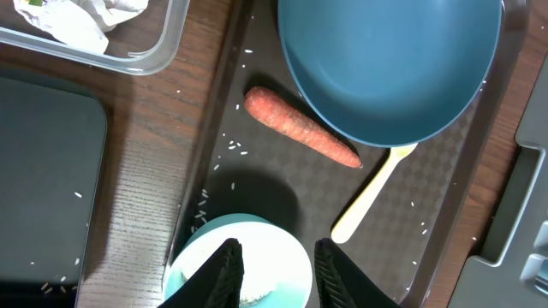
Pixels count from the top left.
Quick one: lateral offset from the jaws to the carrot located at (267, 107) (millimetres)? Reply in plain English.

It's 6 mm left.

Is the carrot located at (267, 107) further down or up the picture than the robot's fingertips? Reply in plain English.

In the picture, the carrot located at (267, 107) appears further up.

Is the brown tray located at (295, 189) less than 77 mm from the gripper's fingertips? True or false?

False.

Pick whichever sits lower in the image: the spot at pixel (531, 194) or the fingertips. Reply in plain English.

The fingertips are lower in the image.

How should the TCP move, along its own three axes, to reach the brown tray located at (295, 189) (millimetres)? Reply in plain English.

Move the gripper 20 mm right, 77 mm down and 156 mm forward.

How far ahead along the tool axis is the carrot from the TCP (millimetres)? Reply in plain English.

I'd say 145 mm.

